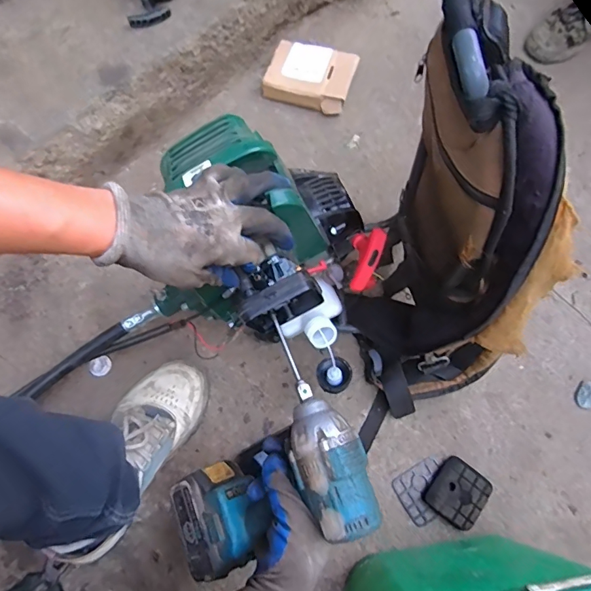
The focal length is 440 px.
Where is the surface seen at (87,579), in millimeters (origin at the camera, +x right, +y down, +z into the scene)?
(-278, 379, 570)

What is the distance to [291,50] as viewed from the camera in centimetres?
83.8

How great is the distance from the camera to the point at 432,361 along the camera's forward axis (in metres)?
0.63

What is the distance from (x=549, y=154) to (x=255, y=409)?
0.49 metres

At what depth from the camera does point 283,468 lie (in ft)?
1.38

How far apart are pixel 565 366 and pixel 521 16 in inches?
29.65

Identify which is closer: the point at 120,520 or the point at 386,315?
the point at 120,520

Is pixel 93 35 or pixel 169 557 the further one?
pixel 93 35

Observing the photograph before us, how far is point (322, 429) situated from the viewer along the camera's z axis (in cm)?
39.3

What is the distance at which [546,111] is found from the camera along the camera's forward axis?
1.048ft

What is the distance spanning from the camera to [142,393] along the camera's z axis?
60.5 cm

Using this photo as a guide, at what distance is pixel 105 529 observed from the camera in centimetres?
44.1

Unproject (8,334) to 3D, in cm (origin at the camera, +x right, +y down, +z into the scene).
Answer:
(-44.8, 6.1, 67.2)

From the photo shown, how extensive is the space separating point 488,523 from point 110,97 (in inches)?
33.87

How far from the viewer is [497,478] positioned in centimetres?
64.5

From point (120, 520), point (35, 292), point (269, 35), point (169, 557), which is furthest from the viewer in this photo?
point (269, 35)

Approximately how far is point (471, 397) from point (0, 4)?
1034 millimetres

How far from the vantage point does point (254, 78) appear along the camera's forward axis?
2.839 ft

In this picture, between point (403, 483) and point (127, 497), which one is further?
point (403, 483)

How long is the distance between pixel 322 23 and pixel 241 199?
71.6 centimetres

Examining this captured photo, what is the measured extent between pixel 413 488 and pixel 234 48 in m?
0.79

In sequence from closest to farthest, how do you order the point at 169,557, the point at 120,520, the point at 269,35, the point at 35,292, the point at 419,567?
1. the point at 120,520
2. the point at 419,567
3. the point at 169,557
4. the point at 35,292
5. the point at 269,35

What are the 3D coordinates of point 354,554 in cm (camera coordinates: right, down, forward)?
(8.1, 35.6, 59.6)
